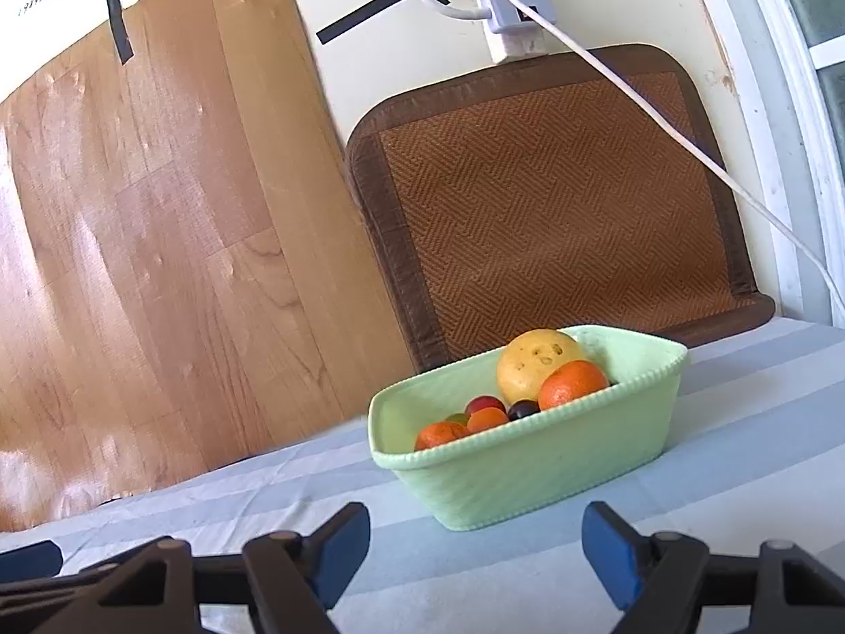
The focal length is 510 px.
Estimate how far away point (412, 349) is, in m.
0.509
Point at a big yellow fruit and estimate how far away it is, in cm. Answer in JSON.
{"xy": [535, 361], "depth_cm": 33.2}
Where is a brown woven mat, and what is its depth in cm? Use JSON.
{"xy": [553, 199], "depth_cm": 46.9}
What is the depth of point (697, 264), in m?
0.499
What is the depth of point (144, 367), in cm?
49.9
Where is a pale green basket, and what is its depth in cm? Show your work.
Position in the image: (540, 471)
Endpoints: (391, 472), (683, 371)
Size in pixels = √((683 - 391)² + (472 - 371)²) = 309 px
Physical size ≈ 14.8 cm
Distance from the camera = focal length × physical size / size in pixels = 510 × 14.8 / 309 = 24.4 cm
